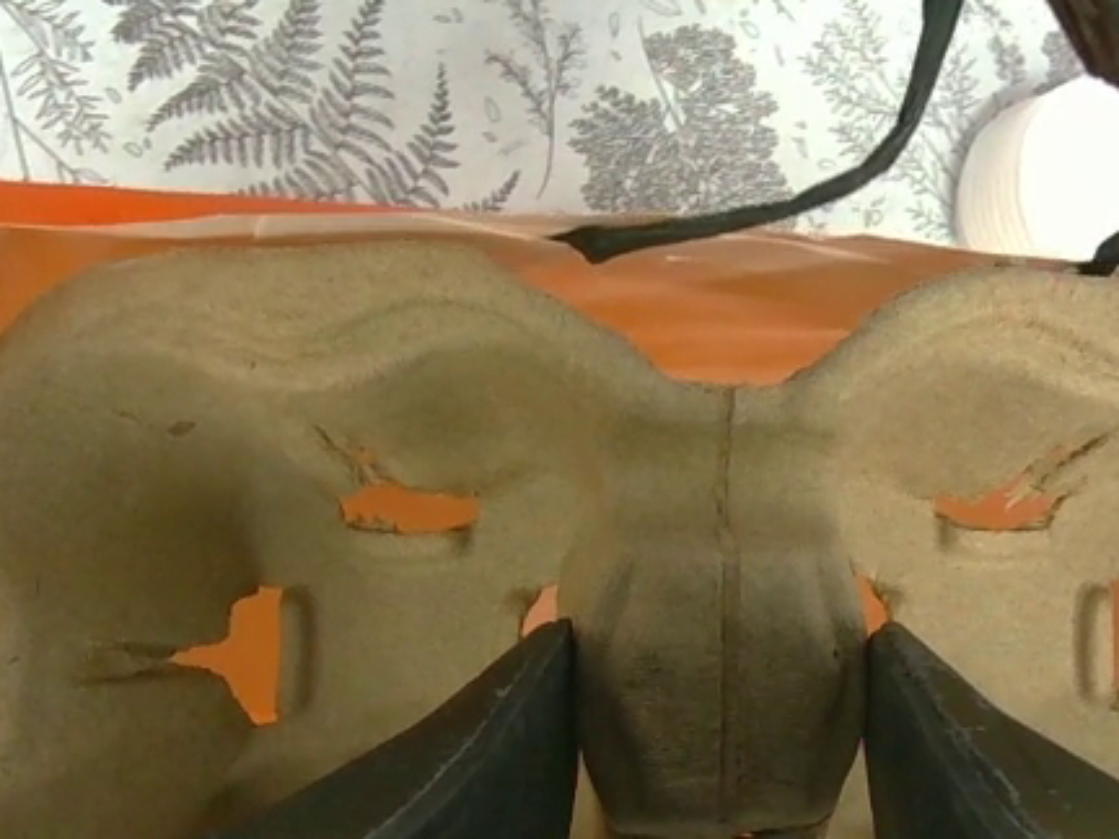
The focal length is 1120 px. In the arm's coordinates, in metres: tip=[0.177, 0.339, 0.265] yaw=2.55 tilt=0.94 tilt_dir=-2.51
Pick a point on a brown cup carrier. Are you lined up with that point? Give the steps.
Brown cup carrier: pixel (216, 387)
Where the gripper would land if lowered vertically: (719, 647)
Error right in the picture ≈ -0.061 m
Error up in the picture ≈ 0.035 m
Picture right, in the arm's axes = (cos(yaw), sin(yaw)) = (cos(2.55), sin(2.55)) = (-0.830, 0.558)
Picture up, in the arm's axes = (-sin(yaw), cos(yaw)) = (-0.558, -0.830)
Move = error right × picture right + error up × picture up = -0.061 × (-0.830, 0.558) + 0.035 × (-0.558, -0.830) = (0.031, -0.063) m
Target = tip + move = (0.177, 0.339) + (0.031, -0.063) = (0.208, 0.276) m
Distance to move = √(0.031² + (-0.063)²) = 0.070 m
Lined up (within 0.02 m)? 0.070 ≥ 0.02, so no
